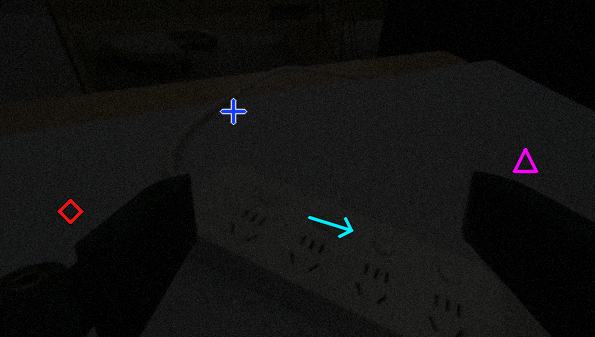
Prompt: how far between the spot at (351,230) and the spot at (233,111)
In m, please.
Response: 0.202 metres

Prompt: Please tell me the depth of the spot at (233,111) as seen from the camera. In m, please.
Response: 0.338 metres

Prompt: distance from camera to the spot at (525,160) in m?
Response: 0.337 metres

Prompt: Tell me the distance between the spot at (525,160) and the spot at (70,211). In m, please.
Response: 0.438 metres

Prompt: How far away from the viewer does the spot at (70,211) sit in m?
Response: 0.222 metres

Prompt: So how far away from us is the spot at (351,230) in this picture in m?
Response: 0.201 metres

